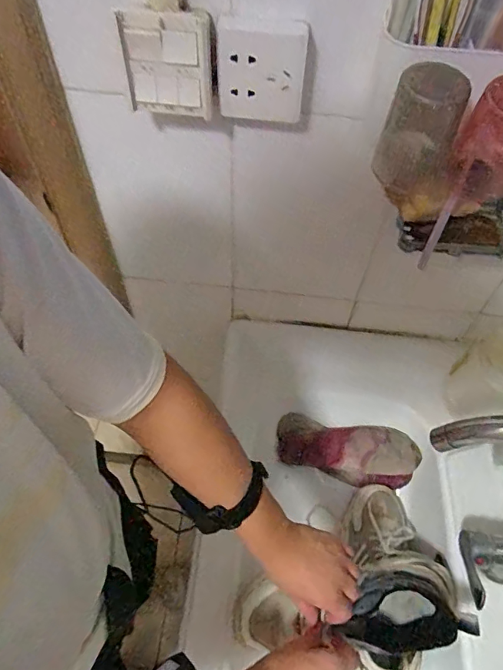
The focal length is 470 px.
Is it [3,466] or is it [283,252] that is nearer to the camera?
[3,466]

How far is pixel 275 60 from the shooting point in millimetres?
443

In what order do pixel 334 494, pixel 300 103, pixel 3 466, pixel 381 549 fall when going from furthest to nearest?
1. pixel 334 494
2. pixel 381 549
3. pixel 300 103
4. pixel 3 466

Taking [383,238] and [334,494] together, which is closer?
[383,238]

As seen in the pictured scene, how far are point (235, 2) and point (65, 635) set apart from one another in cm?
57.1

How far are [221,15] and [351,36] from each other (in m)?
0.120

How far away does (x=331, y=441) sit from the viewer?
0.781m

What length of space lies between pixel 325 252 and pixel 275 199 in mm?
124

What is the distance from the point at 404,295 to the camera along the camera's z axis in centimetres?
74.6

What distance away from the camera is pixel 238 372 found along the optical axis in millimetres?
783

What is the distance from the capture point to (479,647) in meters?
0.573

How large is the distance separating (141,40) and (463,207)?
354mm

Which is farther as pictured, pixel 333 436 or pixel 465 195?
pixel 333 436

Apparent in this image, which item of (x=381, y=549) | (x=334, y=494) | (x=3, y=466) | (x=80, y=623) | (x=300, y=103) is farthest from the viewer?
(x=334, y=494)

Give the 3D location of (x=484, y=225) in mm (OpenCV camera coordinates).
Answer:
(252, -118, 500)

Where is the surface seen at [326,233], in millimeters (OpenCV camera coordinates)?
(109, -147, 680)

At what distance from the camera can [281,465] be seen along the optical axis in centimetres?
76.4

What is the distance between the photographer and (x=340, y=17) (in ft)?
1.325

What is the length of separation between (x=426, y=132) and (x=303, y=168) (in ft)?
0.600

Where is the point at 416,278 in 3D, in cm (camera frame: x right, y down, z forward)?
(25.6, -8.8, 71.9)

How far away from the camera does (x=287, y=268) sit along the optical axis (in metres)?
0.730

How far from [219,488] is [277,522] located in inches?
3.76

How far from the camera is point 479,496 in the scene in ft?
2.241
